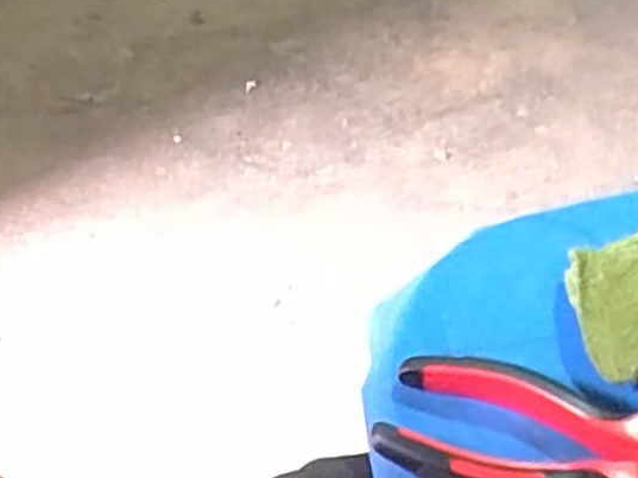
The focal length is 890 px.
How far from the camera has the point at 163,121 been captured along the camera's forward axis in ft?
4.800

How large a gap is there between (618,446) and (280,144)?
1114 mm

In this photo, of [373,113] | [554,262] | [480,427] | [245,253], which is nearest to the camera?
[480,427]

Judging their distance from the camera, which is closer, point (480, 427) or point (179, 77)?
point (480, 427)

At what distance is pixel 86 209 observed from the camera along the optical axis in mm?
1342

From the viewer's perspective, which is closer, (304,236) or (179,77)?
(304,236)

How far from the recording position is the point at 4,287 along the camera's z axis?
51.17 inches

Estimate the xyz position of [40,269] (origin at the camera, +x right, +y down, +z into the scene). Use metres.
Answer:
(-0.410, 0.045, 1.308)

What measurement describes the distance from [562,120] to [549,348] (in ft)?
3.633

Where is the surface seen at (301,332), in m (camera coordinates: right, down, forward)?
(-0.024, 0.127, 1.207)

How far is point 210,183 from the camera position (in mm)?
1367

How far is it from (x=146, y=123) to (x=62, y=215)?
0.228 meters

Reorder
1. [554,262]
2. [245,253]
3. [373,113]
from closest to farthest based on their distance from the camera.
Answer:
[554,262] → [245,253] → [373,113]

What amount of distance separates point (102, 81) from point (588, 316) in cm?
130.7

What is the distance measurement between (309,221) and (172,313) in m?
0.249

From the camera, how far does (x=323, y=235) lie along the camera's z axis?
1361 mm

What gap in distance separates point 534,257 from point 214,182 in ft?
3.260

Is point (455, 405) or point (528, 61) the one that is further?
point (528, 61)

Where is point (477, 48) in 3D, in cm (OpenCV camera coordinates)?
(27.5, -33.3, 155.6)

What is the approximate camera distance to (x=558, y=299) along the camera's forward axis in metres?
0.401

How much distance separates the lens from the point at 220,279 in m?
1.285

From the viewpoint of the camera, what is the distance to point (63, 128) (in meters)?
1.478

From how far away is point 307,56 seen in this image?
154.9 centimetres
